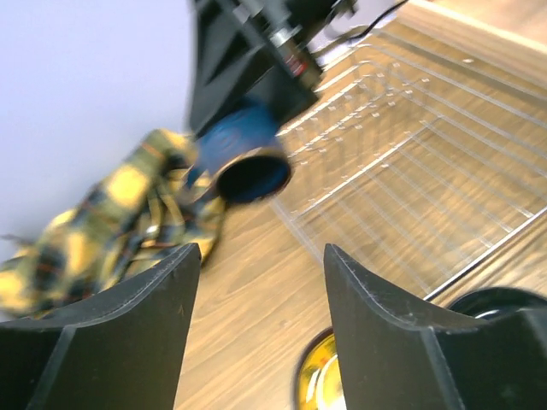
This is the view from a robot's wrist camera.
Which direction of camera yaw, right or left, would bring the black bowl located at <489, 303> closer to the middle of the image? right
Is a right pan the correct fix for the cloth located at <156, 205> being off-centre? no
